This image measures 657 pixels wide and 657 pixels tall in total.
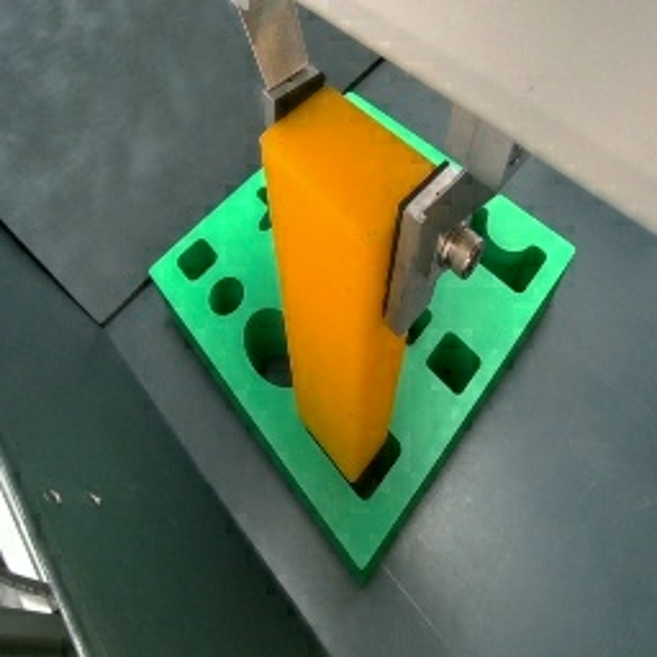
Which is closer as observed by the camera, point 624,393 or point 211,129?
point 624,393

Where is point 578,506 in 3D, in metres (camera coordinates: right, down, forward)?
(0.171, 0.087, 0.263)

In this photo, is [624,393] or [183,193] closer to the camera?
[624,393]

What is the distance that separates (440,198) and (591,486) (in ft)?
0.808

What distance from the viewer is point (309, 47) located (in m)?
0.440

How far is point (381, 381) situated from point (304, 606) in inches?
5.77

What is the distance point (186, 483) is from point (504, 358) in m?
0.216

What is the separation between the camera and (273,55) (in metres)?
0.125

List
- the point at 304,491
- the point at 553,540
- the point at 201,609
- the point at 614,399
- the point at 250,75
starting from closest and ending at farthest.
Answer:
the point at 201,609
the point at 304,491
the point at 553,540
the point at 614,399
the point at 250,75

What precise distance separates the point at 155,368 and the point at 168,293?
59mm

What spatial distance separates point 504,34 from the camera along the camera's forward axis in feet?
0.213

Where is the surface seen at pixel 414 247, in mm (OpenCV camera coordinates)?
(25, -17, 107)

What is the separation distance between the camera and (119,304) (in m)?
0.361

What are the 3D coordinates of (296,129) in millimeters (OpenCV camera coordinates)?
(-8, -48, 128)

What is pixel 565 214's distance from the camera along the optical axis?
0.369 m

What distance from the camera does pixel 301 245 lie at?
0.446ft

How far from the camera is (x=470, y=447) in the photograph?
0.286m

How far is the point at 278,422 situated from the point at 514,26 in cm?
21.4

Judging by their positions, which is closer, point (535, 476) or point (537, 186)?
point (535, 476)

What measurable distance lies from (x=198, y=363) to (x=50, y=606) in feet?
0.524

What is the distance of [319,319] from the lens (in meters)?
0.153

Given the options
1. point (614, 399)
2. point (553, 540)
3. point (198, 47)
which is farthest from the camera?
point (198, 47)

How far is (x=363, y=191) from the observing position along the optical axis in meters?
0.115
